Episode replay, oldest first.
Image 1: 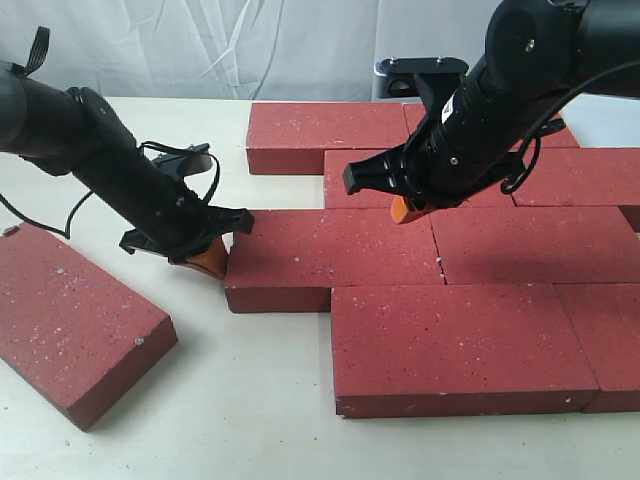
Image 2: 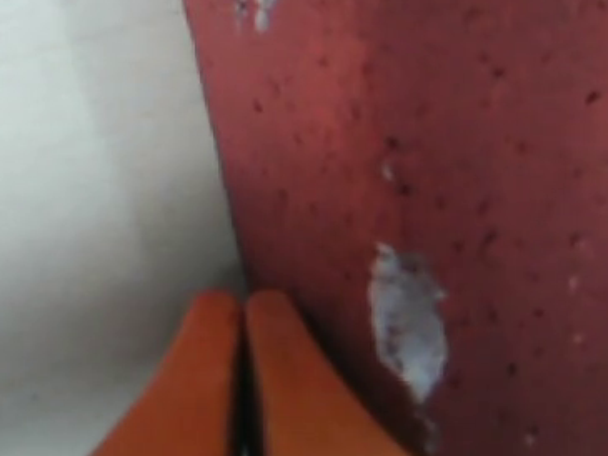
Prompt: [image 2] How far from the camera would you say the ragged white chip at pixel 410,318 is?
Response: Estimated at 3.5 inches.

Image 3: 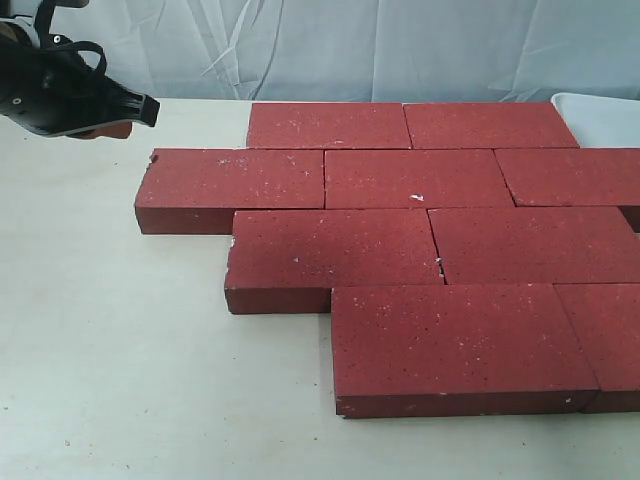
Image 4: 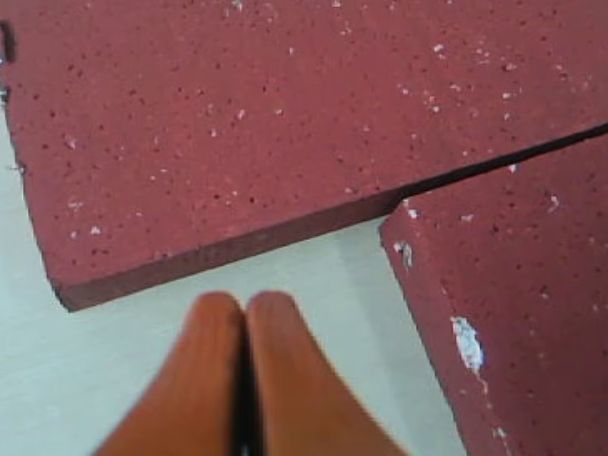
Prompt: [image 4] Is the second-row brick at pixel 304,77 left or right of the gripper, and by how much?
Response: It comes to 1.0 inches to the right.

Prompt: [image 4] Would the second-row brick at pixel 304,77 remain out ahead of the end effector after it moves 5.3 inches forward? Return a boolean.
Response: True

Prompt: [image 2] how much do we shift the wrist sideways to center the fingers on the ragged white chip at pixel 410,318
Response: Roughly 0.7 inches to the right.

